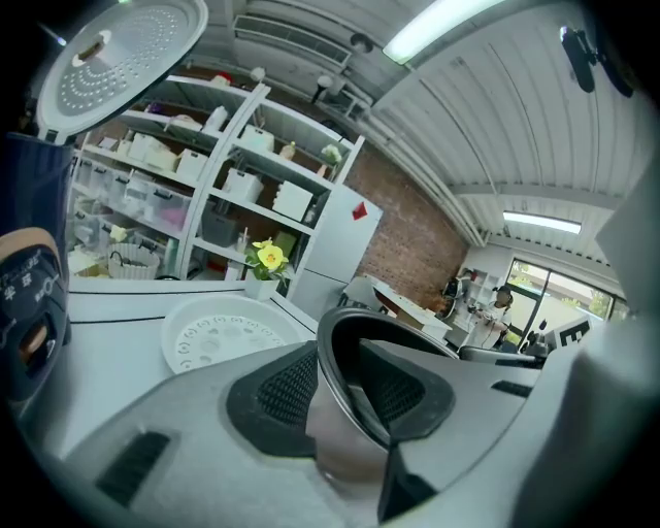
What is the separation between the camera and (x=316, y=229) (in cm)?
124.3

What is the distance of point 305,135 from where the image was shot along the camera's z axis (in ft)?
3.863

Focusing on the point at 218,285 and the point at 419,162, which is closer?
the point at 218,285

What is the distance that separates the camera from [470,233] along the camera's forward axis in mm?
2634

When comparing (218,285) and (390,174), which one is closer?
(218,285)

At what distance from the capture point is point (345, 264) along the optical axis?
148.5 centimetres

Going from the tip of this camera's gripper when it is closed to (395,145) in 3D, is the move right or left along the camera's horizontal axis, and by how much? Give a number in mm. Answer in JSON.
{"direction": "right", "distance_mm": 744}

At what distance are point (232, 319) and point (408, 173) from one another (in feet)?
8.778

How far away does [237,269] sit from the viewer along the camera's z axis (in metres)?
1.184

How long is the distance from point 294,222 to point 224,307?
3.342ft

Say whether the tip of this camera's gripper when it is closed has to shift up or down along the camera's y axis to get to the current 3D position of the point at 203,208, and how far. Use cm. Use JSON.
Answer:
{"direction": "up", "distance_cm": 47.0}

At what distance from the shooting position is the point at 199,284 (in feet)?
0.973

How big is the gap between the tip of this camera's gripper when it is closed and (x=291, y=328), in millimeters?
216

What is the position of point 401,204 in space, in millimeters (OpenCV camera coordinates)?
(1015, -910, 2204)

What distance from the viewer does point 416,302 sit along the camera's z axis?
2985 mm

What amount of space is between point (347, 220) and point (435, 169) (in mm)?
2071

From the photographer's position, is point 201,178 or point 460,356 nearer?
point 460,356

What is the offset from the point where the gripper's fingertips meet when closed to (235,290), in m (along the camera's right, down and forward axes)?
(-0.268, 0.016, 0.250)

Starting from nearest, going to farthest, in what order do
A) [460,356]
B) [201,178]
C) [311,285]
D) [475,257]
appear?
[460,356] < [201,178] < [311,285] < [475,257]

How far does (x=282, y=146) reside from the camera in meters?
1.444

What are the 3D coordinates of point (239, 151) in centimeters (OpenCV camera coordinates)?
(-81.2, -95.6, 102.1)

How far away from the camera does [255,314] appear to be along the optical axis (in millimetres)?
288

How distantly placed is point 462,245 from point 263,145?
4.208 m

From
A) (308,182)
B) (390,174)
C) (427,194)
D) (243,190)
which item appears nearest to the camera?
(243,190)

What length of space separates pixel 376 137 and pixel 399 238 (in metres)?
1.490

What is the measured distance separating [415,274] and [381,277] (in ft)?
2.661

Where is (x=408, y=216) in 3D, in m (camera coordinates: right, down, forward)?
(1.176, -0.768, 2.308)
